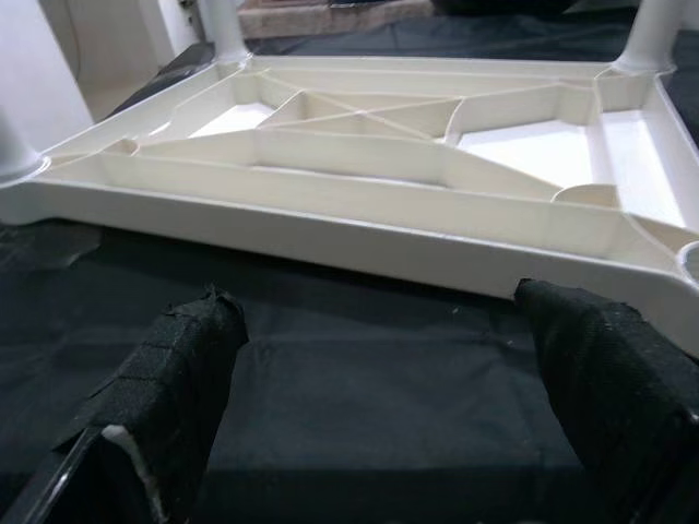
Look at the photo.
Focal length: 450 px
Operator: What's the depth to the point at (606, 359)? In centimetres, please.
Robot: 7.3 centimetres.
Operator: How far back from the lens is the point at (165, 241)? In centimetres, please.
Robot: 32.5 centimetres.
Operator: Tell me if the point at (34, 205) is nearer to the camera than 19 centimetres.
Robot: No.
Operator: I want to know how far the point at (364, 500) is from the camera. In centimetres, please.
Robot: 17.9 centimetres.
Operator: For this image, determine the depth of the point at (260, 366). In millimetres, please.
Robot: 227 millimetres.
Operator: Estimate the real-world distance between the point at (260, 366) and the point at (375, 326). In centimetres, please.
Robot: 6.3 centimetres.
